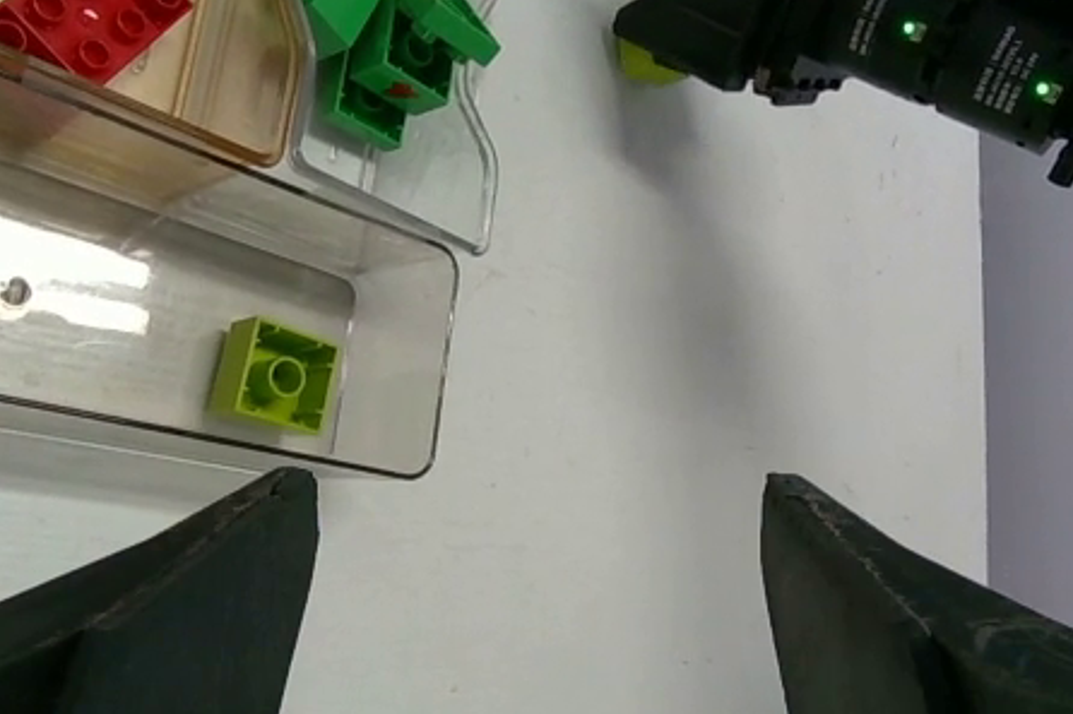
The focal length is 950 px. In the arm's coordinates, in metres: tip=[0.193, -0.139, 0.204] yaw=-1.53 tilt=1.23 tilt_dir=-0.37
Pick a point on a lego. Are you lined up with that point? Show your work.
Lego: at (275, 378)
Spot straight below the gripper: (67, 514)
Error right in the picture ≈ 0.057 m
Error up in the picture ≈ 0.047 m
Picture right, in the arm's axes = (cos(yaw), sin(yaw)) = (cos(-1.53), sin(-1.53)) = (0.041, -0.999)
Picture up, in the arm's axes = (-sin(yaw), cos(yaw)) = (0.999, 0.041)
Move = error right * picture right + error up * picture up = 0.057 * (0.041, -0.999) + 0.047 * (0.999, 0.041) = (0.049, -0.055) m
Target = tip + move = (0.193, -0.139) + (0.049, -0.055) = (0.242, -0.194) m
Distance to move = sqrt(0.049^2 + (-0.055)^2) = 0.074 m
Lined up (within 0.02 m)? 0.074 >= 0.02, so no
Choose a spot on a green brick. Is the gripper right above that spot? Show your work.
Green brick: at (434, 3)
Spot straight below the gripper: (67, 514)
Error right in the picture ≈ 0.072 m
Error up in the picture ≈ 0.166 m
Picture right, in the arm's axes = (cos(yaw), sin(yaw)) = (cos(-1.53), sin(-1.53)) = (0.041, -0.999)
Picture up, in the arm's axes = (-sin(yaw), cos(yaw)) = (0.999, 0.041)
Move = error right * picture right + error up * picture up = 0.072 * (0.041, -0.999) + 0.166 * (0.999, 0.041) = (0.169, -0.065) m
Target = tip + move = (0.193, -0.139) + (0.169, -0.065) = (0.362, -0.204) m
Distance to move = sqrt(0.169^2 + (-0.065)^2) = 0.181 m
Lined up (within 0.02 m)? 0.181 >= 0.02, so no
